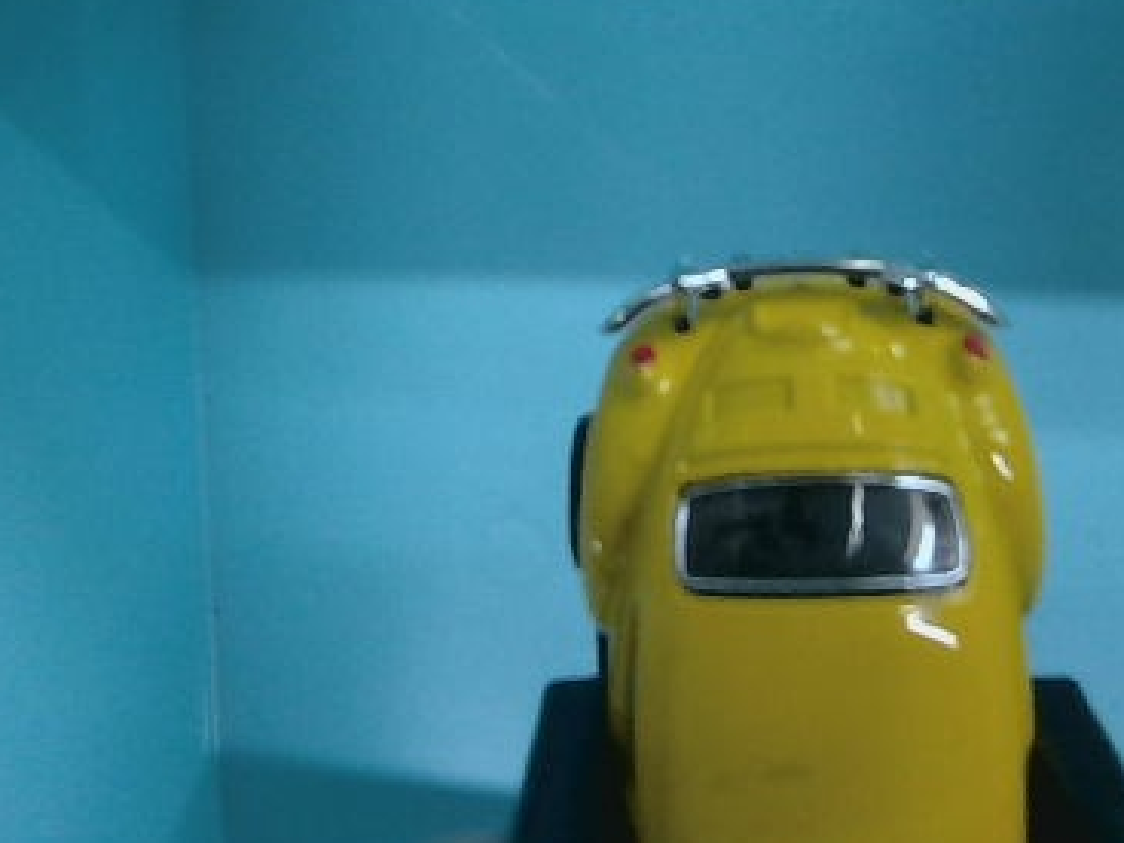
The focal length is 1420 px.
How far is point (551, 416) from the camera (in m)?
0.251
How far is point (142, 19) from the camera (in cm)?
24.4
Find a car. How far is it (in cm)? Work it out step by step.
Position in the image: (804, 471)
Edges: (597, 621), (1021, 621)
Apparent span = 1021 - 597 = 424 px
Real span ≈ 4.2 cm
Depth = focal length · real span / apparent span = 1420 · 4.2 / 424 = 14.1 cm
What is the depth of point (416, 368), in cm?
25.5
